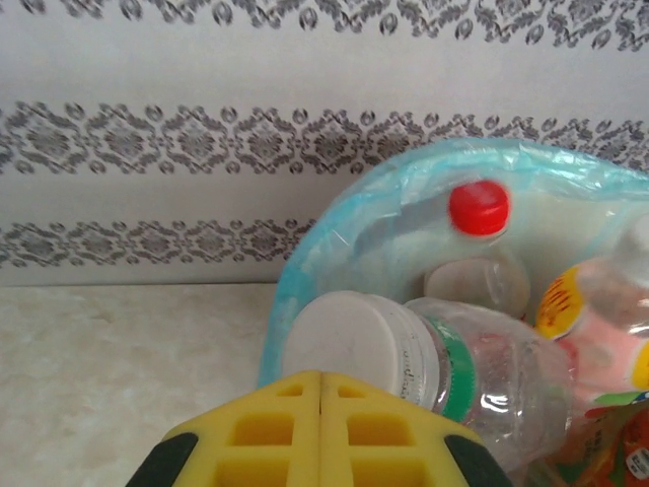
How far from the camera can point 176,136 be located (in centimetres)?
34.1

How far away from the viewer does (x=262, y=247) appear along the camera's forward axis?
46.4cm

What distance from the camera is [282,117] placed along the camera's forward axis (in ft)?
1.11

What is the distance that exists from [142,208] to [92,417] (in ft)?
0.68

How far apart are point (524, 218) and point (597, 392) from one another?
10.1cm

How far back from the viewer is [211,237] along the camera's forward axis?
1.449ft

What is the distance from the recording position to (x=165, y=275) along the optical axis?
1.574ft

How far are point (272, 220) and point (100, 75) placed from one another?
205 millimetres

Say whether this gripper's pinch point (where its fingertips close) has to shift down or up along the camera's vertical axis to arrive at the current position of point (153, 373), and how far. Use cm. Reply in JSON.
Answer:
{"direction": "down", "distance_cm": 9.9}

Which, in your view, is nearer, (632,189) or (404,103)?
(632,189)

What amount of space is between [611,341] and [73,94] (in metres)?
0.38

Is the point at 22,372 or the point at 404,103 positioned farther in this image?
the point at 22,372

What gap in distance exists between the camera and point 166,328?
450 millimetres

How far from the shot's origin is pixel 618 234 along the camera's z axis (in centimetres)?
23.0

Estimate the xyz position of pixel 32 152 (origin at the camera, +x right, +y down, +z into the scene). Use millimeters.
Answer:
(-242, -80, 335)

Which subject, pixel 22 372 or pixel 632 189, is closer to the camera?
pixel 632 189

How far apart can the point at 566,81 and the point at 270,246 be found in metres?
0.33

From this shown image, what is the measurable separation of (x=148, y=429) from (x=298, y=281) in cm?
32.2

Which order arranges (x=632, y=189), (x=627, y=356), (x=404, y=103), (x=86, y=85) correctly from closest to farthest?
(x=627, y=356) → (x=632, y=189) → (x=86, y=85) → (x=404, y=103)

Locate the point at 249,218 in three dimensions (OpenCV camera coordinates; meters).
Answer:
(-0.072, -0.030, 0.427)

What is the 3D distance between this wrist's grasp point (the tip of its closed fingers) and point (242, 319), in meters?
0.39

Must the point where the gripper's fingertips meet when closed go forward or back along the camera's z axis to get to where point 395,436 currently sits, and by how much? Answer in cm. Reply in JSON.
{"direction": "back", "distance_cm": 2.2}

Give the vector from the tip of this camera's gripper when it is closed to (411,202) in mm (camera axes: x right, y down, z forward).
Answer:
(46, -57, 108)

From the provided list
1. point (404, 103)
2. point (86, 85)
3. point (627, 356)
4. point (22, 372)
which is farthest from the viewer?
point (22, 372)

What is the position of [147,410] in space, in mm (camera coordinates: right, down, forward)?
(-169, 162, 392)

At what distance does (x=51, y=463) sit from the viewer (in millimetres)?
355

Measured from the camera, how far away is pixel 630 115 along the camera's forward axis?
38.0cm
